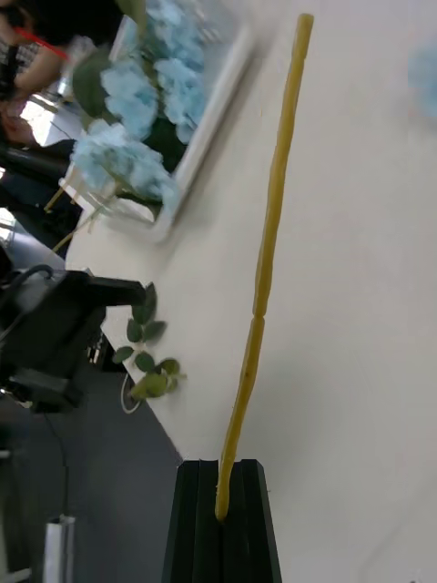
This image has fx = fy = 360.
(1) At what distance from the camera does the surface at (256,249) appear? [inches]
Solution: Somewhere near 18.4 in.
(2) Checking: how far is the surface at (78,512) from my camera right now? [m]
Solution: Depth: 2.077 m.
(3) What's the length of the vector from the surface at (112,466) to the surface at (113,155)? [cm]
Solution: They're about 185.6 cm apart.
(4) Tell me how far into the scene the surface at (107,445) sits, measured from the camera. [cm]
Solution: It's roughly 199.8 cm from the lens.
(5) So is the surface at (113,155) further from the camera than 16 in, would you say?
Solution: yes
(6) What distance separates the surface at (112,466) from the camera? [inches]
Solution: Around 75.9 in.
